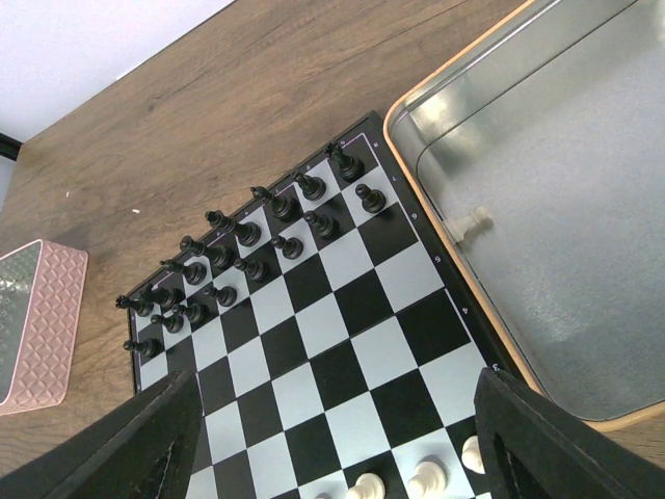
What's the vertical misalignment between the gripper heading and the white pawn at (428, 483), seen in the wrist cam? Reply in plain English.
From the hand camera's perspective, the white pawn at (428, 483) is offset from the gripper centerline by 10.7 centimeters down.

Forward gap along the gripper's pointing direction between gripper tips and the board at (338, 369)? Reply in plain English.
The approach-axis offset between the TCP and the board at (338, 369) is 11.7 centimeters.

How far in front of the tool tip does the white pawn at (428, 483) sit along the approach axis, ignoring sideways offset? Reply in plain English.
Ignoring sideways offset, the white pawn at (428, 483) is ahead of the fingertips along the gripper's pointing direction by 5.2 centimeters.

Does the white pawn at (428, 483) lie left or right of the jaws? Reply in plain English.
Relative to the end effector, the white pawn at (428, 483) falls on the right.

